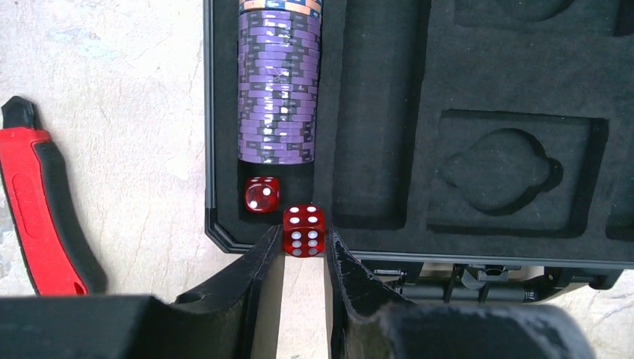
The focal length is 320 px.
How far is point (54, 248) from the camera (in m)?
0.213
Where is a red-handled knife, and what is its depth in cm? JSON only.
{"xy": [45, 202], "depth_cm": 20.7}
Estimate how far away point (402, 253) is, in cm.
18.2
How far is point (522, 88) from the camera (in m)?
0.163
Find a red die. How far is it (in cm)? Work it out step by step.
Pixel: (303, 230)
Endpoints: (305, 204), (305, 256)
Size in the image = 256 - 204 = 52 px
True size ≈ 2.3 cm
Distance from the camera = focal length × true size / size in the image = 320 × 2.3 / 52 = 14.2 cm
